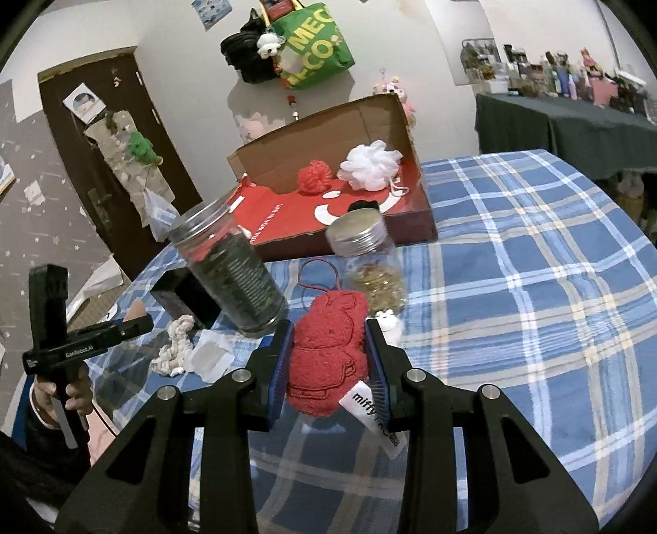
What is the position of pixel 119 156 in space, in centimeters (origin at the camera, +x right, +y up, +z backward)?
(-120.8, 61.8, -101.5)

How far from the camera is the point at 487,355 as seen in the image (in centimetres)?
13.2

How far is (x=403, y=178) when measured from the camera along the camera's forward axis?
1.245 ft

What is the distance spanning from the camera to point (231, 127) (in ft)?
4.270

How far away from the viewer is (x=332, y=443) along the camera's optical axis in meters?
0.129

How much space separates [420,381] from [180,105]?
6.112 ft

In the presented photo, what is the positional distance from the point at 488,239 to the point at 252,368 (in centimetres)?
23.6

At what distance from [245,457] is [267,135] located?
1.734 ft

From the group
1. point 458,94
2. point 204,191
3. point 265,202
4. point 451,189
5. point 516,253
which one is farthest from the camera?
point 204,191

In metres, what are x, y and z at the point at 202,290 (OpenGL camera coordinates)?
(-0.143, -0.033, -0.268)

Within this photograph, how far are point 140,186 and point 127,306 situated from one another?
1124mm

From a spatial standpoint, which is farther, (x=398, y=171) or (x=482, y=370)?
(x=398, y=171)

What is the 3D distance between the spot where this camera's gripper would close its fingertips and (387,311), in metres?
0.072

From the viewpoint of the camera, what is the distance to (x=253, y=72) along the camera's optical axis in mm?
928

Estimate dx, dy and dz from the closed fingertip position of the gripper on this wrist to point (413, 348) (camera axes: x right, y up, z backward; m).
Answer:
(0.059, -0.024, -0.033)

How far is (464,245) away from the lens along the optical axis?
220 mm

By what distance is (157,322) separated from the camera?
32.2 cm

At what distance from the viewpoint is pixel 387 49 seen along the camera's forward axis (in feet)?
2.822

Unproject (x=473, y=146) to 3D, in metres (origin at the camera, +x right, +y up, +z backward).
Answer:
(0.765, 0.601, -1.060)

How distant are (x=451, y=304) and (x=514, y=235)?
0.112 m

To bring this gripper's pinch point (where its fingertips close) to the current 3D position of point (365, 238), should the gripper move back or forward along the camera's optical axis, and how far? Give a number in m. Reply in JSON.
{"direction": "forward", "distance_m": 0.030}

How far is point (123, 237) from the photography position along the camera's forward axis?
1.075 m

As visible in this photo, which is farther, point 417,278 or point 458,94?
point 458,94

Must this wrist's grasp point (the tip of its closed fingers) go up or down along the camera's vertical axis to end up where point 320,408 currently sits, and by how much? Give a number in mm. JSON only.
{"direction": "down", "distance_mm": 25}

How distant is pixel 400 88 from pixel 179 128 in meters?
1.411

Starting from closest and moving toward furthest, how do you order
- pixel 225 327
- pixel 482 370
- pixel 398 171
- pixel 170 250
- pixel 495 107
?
pixel 482 370, pixel 225 327, pixel 398 171, pixel 170 250, pixel 495 107

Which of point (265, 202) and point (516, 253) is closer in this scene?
point (516, 253)
